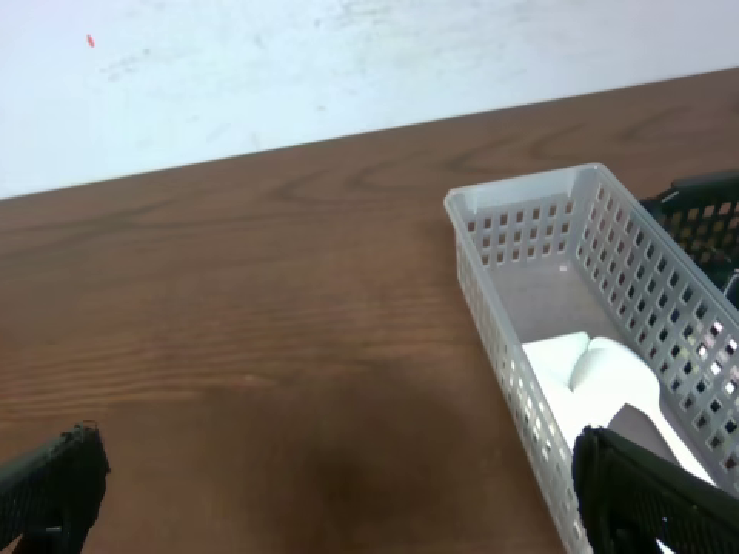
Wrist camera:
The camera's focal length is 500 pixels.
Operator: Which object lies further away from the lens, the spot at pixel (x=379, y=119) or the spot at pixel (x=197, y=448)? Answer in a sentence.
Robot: Between the spot at pixel (x=197, y=448) and the spot at pixel (x=379, y=119), the one that lies farther from the camera is the spot at pixel (x=379, y=119).
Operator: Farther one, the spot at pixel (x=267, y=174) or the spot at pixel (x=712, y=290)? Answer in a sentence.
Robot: Given the spot at pixel (x=267, y=174) and the spot at pixel (x=712, y=290), the farther one from the lens is the spot at pixel (x=267, y=174).
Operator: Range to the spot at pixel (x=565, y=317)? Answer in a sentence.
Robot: The distance from the camera to the spot at pixel (x=565, y=317) is 40.7 centimetres.
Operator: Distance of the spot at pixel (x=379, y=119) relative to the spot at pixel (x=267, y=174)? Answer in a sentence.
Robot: distance from the spot at pixel (x=267, y=174) to the spot at pixel (x=379, y=119) is roughly 15.4 centimetres
